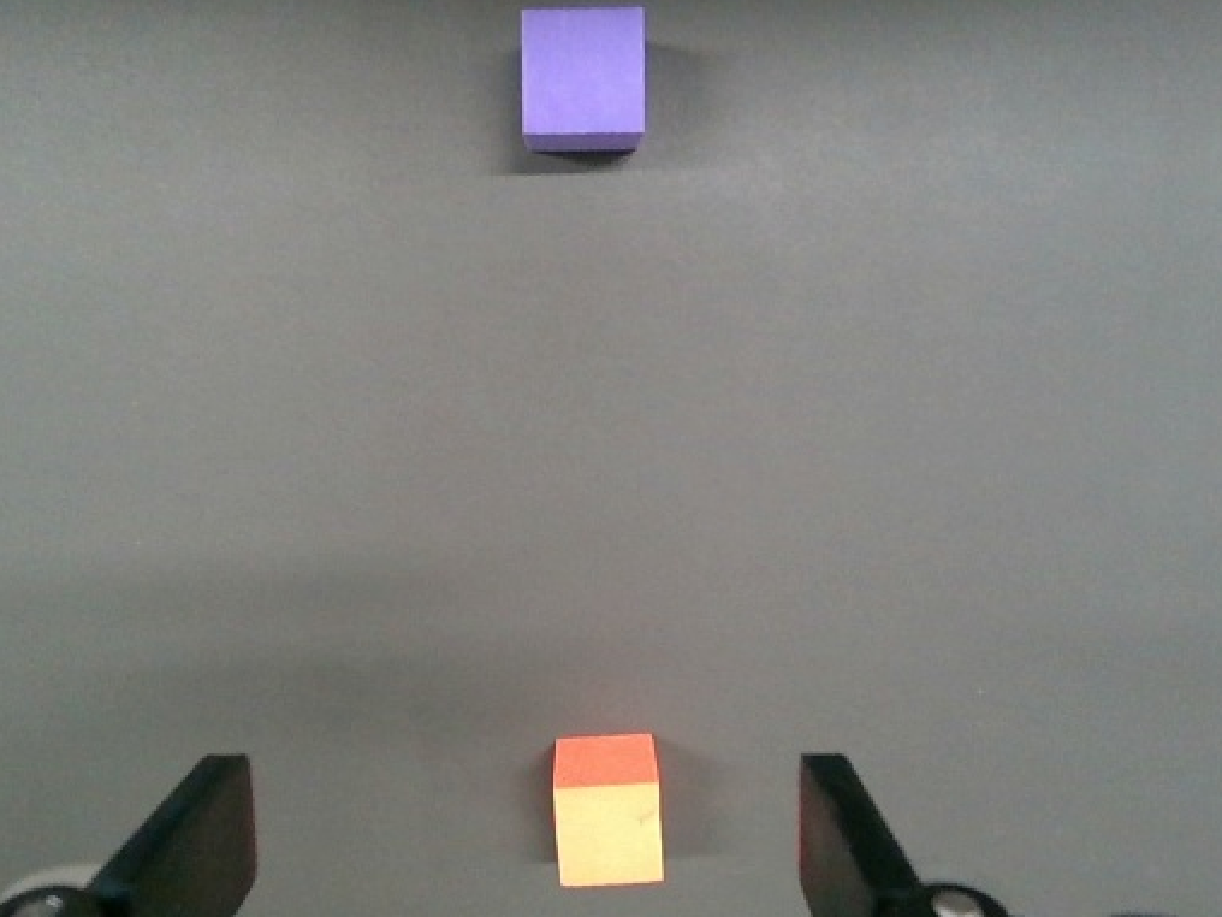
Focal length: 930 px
Input: Picture a shutter sliding up over the image from the bottom. Which gets covered first: the orange block at (602,773) or the purple block at (580,56)?
Options: the purple block | the orange block
Output: the orange block
Input: Scanning the photo from top to bottom, do you reach the orange block at (602,773) after the purple block at (580,56)?
Options: yes | no
Output: yes
